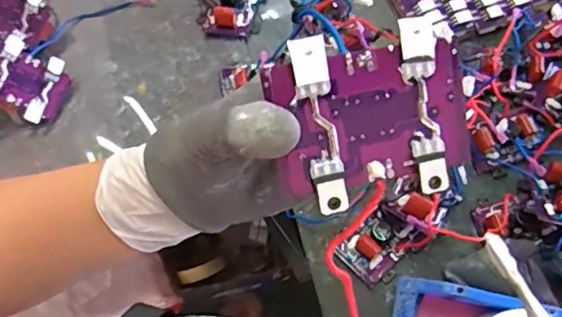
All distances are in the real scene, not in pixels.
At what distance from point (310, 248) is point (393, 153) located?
37.3cm

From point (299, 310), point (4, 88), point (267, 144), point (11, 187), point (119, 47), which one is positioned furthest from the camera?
point (299, 310)

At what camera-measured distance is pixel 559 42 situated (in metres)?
0.698

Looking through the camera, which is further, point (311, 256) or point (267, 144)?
point (311, 256)

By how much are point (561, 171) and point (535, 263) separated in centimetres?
12.2

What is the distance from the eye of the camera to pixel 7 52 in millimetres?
709

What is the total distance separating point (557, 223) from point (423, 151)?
364mm

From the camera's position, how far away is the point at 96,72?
2.527 ft

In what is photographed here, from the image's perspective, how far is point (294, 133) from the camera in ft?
0.826

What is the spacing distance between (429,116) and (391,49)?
3.9 cm

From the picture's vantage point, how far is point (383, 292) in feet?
1.986

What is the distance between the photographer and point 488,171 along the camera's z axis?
64.6 cm

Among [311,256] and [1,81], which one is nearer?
[311,256]

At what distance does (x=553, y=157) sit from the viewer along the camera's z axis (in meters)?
0.615

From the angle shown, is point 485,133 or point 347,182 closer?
point 347,182

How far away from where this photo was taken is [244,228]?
103.2 cm

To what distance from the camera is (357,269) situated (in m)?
0.609

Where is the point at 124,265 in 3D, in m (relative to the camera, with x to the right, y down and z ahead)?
(-0.306, 0.210, 1.108)

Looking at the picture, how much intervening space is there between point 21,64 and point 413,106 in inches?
23.18

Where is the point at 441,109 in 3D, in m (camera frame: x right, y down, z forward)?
(0.080, -0.024, 0.272)

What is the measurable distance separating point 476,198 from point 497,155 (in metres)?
0.058

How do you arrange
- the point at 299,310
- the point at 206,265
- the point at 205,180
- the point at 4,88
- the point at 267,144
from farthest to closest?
the point at 299,310 → the point at 206,265 → the point at 4,88 → the point at 205,180 → the point at 267,144

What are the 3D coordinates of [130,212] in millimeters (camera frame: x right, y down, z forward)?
(-88, 32, 331)
